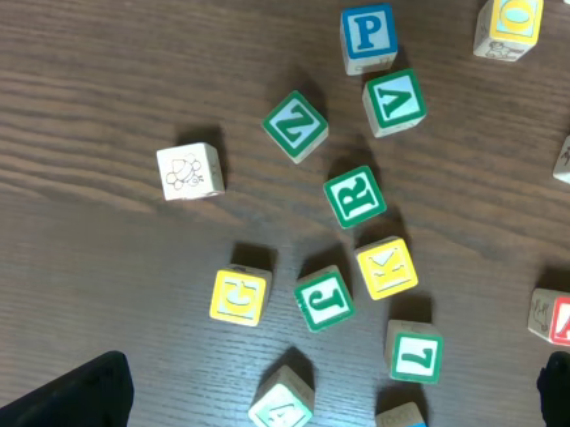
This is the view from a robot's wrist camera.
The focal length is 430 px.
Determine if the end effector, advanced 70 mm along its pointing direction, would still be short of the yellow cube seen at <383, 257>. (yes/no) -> Yes
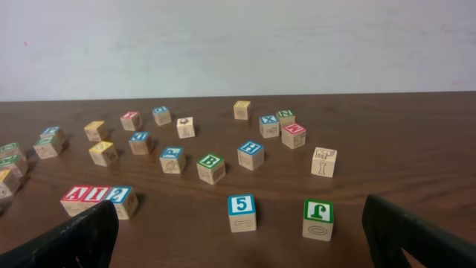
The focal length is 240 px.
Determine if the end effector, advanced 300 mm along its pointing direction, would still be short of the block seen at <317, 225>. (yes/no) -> No
